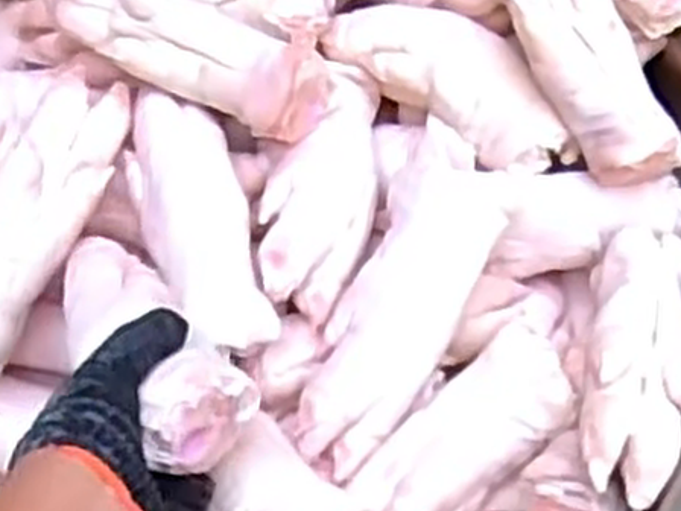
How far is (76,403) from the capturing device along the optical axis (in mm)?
508

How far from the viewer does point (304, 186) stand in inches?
27.18

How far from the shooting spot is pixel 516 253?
703 mm

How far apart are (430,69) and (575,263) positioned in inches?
5.78

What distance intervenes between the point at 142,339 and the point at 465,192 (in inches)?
8.47

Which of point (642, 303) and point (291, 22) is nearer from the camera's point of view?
point (642, 303)

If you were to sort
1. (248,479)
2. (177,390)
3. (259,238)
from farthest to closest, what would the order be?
(259,238)
(248,479)
(177,390)

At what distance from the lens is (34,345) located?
671mm

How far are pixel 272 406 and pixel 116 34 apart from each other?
9.29 inches

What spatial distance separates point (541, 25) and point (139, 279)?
26.7cm

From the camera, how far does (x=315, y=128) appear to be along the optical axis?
70.4 centimetres

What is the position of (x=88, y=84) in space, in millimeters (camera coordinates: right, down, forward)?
(-147, -101, 696)

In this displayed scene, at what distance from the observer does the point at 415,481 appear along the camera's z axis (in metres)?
0.624

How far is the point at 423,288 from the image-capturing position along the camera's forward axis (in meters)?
0.651

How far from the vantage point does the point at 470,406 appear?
0.638 meters

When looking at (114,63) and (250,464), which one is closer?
(250,464)

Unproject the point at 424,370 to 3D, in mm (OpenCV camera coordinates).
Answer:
(47, 63, 650)

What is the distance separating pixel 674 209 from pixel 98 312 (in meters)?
0.336

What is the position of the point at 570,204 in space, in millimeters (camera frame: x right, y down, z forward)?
(138, -31, 700)

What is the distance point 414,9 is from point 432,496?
29.6cm

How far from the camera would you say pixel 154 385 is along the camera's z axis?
543 millimetres

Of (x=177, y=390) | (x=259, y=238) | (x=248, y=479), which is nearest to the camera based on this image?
(x=177, y=390)
